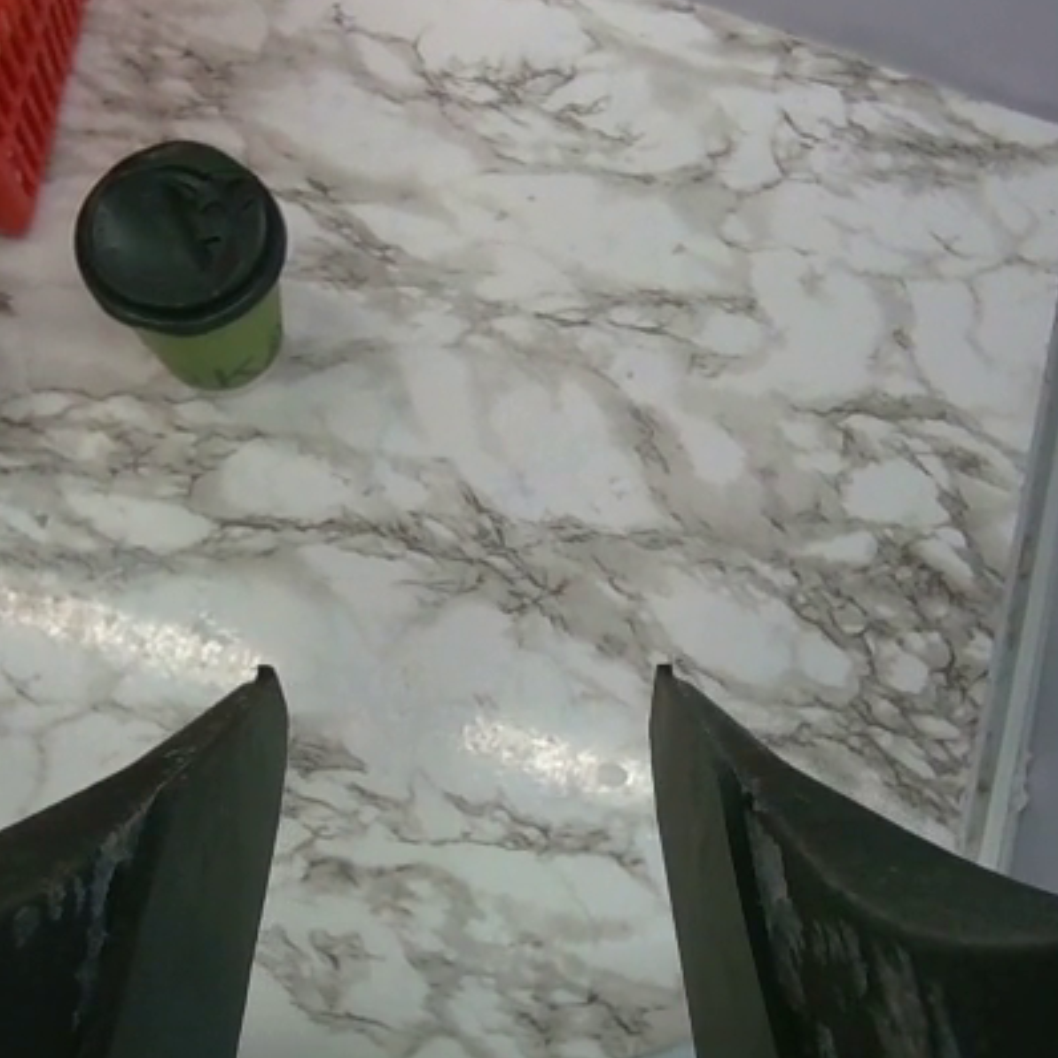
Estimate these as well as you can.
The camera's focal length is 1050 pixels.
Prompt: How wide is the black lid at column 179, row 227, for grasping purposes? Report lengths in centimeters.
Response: 8.6

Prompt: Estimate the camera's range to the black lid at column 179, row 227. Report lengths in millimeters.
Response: 451

